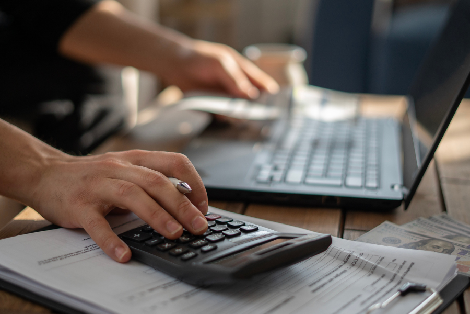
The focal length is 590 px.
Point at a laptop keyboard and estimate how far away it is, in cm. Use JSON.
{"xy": [326, 155], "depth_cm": 57.6}
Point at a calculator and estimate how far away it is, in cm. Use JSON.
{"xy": [222, 250], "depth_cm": 36.9}
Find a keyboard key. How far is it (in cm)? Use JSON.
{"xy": [324, 181], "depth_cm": 50.1}
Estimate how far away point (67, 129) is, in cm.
79.1
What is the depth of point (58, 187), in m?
0.433
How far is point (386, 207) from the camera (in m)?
0.479
